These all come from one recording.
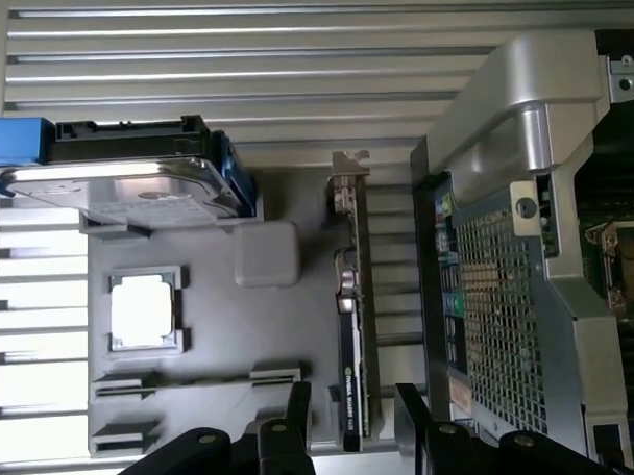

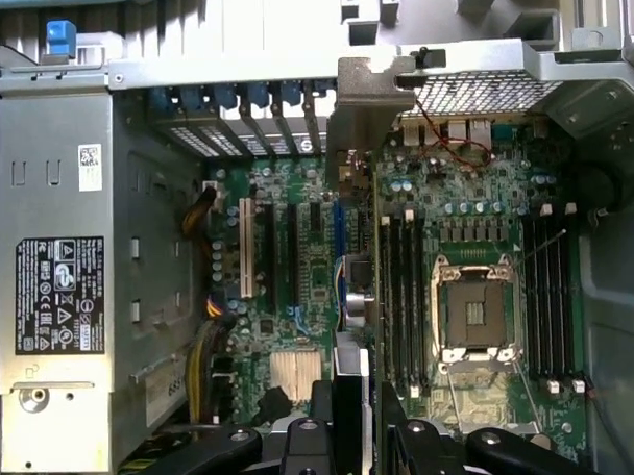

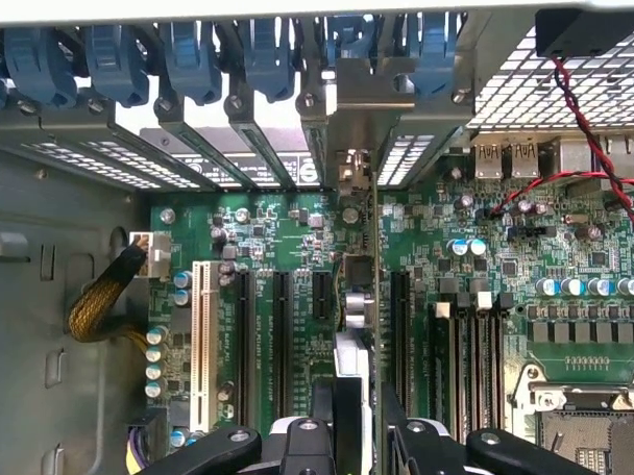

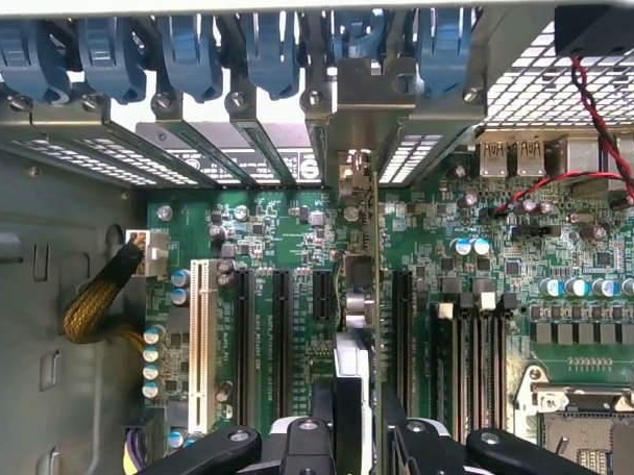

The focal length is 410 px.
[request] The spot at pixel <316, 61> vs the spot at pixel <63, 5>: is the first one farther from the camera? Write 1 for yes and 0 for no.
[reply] 1
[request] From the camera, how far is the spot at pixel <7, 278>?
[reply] I'd say 140 millimetres.
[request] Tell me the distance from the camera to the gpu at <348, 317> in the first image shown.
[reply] It's roughly 242 millimetres from the lens.
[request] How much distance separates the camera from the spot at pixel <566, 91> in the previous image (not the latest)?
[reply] 104 millimetres.
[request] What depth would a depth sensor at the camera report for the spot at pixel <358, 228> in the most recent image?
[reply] Around 217 millimetres.
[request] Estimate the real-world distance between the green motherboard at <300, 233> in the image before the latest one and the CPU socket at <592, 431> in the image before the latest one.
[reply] Straight line: 180 millimetres.
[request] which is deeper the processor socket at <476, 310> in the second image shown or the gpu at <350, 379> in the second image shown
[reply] The processor socket is the farther one.
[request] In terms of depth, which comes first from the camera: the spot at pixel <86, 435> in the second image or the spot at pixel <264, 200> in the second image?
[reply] Pretty sure it's the spot at pixel <86, 435> in the second image.
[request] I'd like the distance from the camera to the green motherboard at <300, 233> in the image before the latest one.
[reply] I'd estimate 222 millimetres.
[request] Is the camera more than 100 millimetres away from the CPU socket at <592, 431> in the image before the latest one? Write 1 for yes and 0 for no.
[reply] 1
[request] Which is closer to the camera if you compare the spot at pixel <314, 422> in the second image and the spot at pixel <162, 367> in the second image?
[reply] Looks like the spot at pixel <314, 422> in the second image.
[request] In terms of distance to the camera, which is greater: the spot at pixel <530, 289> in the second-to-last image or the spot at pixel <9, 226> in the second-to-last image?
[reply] It's the spot at pixel <530, 289> in the second-to-last image.
